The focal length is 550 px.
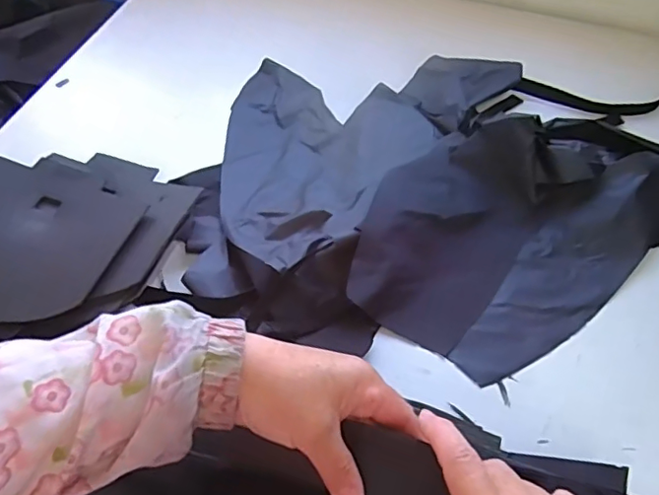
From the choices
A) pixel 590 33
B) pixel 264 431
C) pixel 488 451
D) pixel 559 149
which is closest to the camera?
pixel 264 431

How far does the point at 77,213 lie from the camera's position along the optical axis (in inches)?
23.52

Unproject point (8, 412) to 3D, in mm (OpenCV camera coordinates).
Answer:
(-150, 77, 260)

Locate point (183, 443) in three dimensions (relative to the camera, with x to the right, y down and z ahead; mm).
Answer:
(-79, 107, 304)

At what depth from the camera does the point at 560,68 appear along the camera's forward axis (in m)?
0.810

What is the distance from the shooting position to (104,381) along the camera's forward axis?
28.0cm

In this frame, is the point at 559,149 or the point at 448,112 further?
the point at 448,112

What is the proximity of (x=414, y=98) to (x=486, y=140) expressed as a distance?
140 millimetres

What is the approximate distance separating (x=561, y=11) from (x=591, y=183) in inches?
15.42

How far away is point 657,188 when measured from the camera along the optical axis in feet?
2.049

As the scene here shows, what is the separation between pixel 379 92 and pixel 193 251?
0.337 meters

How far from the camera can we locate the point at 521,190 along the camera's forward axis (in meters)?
0.628

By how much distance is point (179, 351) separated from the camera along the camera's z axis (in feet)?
0.975

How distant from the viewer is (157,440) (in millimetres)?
291

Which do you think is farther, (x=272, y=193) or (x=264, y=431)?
(x=272, y=193)

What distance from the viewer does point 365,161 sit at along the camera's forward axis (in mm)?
668

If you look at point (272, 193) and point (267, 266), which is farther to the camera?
point (272, 193)

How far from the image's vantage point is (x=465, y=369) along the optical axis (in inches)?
21.25

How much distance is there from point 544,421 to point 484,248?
189mm

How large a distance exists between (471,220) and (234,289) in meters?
0.274

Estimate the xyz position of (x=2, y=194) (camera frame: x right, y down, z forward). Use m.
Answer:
(-0.361, -0.058, 0.606)

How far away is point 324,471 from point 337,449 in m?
0.014

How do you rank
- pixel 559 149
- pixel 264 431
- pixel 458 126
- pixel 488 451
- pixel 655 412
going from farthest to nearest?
pixel 458 126
pixel 559 149
pixel 655 412
pixel 488 451
pixel 264 431
